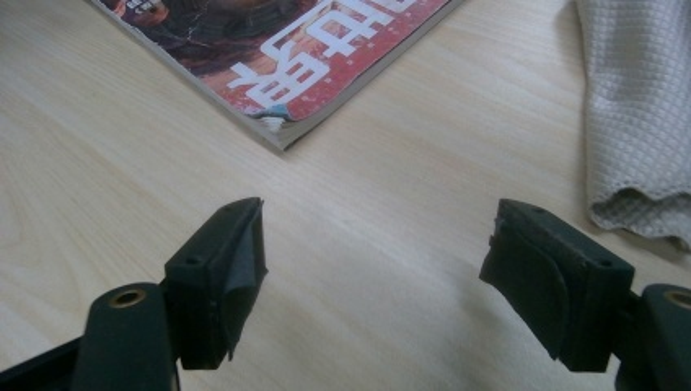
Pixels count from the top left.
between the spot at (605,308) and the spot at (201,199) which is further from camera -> the spot at (201,199)
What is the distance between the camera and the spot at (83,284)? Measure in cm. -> 12.7 centimeters
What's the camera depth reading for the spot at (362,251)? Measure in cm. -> 12.8 centimeters
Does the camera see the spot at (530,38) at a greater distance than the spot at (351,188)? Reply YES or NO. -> YES
